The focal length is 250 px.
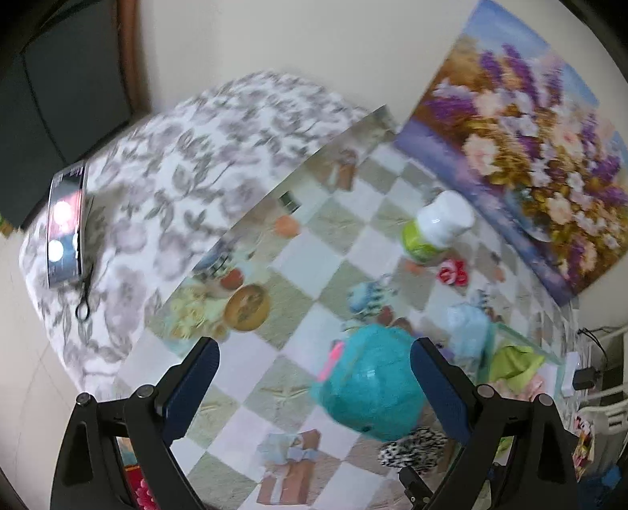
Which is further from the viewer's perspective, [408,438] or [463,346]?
[463,346]

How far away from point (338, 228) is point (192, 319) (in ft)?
0.66

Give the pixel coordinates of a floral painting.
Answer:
[527, 141]

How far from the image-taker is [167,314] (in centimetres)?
20.5

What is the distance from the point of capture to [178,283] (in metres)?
0.24

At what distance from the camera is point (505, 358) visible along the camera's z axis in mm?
253

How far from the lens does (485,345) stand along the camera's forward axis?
26.4cm

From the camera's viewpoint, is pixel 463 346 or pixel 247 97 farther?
pixel 247 97

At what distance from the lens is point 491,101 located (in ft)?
0.92

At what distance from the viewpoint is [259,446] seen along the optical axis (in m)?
0.18

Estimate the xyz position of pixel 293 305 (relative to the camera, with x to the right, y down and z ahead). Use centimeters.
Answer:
(-2.1, 5.2, 25.1)

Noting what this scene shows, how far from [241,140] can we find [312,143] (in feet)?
0.38

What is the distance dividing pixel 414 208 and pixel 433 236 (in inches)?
4.75

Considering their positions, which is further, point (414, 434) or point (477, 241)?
point (477, 241)

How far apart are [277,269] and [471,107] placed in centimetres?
42.5

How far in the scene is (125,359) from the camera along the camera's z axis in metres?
0.18

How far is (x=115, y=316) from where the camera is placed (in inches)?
7.88

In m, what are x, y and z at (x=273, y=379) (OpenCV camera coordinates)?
(-0.039, 0.121, 0.215)
